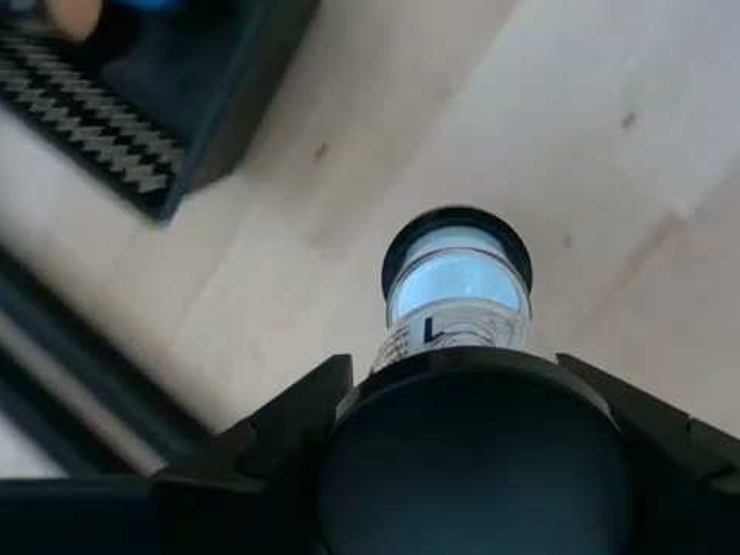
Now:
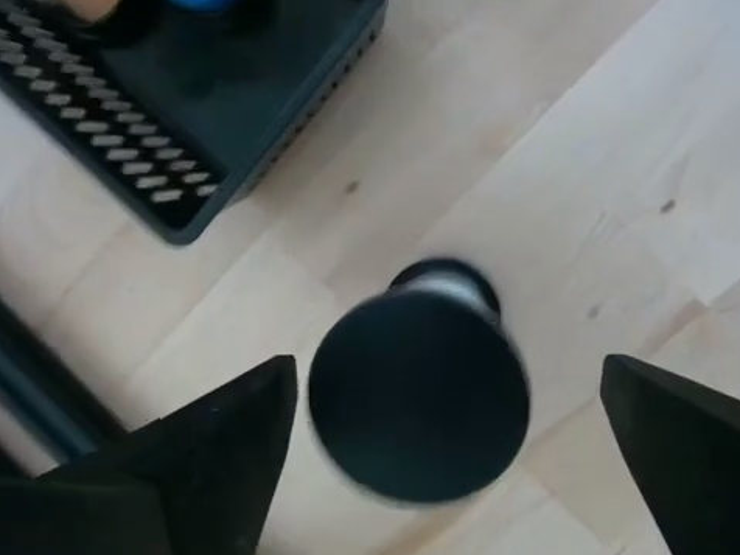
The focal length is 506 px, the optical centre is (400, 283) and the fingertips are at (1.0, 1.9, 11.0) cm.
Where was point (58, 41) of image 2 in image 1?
[62, 62]
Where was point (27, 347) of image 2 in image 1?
[84, 330]
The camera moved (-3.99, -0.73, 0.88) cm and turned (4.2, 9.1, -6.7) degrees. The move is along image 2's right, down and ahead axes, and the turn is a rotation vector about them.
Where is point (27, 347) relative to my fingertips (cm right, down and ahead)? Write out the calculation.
Match in image 1: (84, 330)
Lens distortion: small
Corrected for the turn = (84, 330) rotated by (-4.2, -9.1, 6.7) degrees = (-50, 329)
Shift in x = -50 - 27 = -77 px
Pixels from centre = -50 - 400 = -450 px
Depth = (focal length × move right - pixels from centre × move ahead) / shift = (506 × (-3.99) - (-450) × 0.88) / (-77) = (-2018.94 - (-396)) / (-77) = -1622.94 / (-77) = 21.1 cm
Right of the camera ≈ -15.8 cm
Down from the camera ≈ 2.7 cm
From the fingertips = (right, down, depth) - fingertips = (-15.8, 2.7, 21.1) - (1.0, 1.9, 11.0) = (-16.8, 0.8, 10.1) cm
Would closing now pinch that exact spot? no
